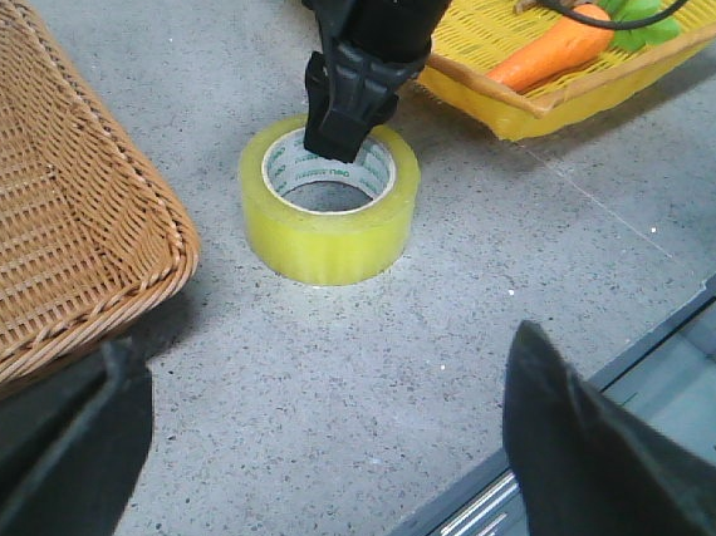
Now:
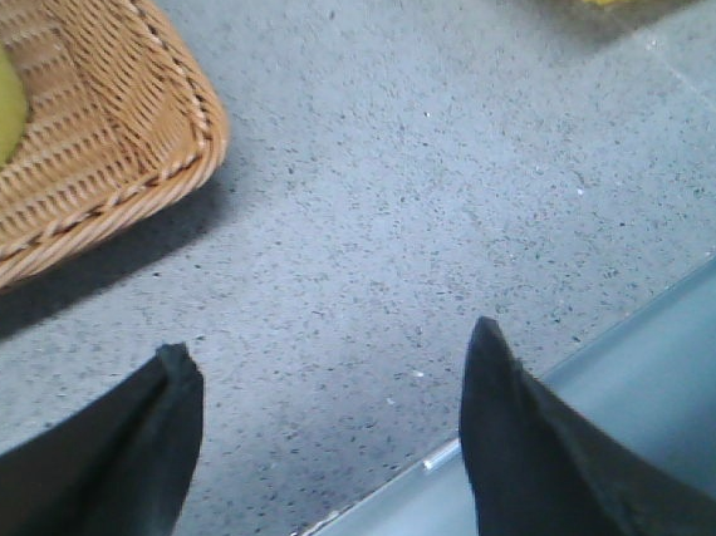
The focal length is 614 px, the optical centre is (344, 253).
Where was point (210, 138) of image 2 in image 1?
[185, 254]
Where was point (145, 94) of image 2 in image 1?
[129, 224]
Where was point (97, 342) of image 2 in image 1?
hidden
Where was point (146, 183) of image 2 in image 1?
[127, 293]
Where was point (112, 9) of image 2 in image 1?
[104, 157]
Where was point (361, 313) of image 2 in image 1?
[321, 407]
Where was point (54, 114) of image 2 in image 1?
[48, 246]
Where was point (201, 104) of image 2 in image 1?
[178, 227]
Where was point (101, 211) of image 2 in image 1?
[86, 318]
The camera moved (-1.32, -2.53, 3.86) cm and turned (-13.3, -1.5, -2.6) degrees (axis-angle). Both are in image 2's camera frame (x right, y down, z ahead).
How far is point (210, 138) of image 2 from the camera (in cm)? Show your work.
Same point in image 1: (185, 254)
Lens distortion: small
With the camera's turn undone = (185, 254) rotated by (13.3, 1.5, 2.6) degrees = (201, 102)
Parallax in y = 102 - 138 = -36 px
Pixels from centre = 102 - 253 = -151 px
Depth = (focal length * move down - pixels from centre * move ahead) / parallax = (614 * (-2.53) - (-151) * 3.86) / (-36) = (-1553.42 - (-582.86)) / (-36) = -970.56 / (-36) = 27.0 cm
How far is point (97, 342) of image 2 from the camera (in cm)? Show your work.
Same point in image 1: hidden, so can't triangulate
Depth by eye: about 28.5 cm
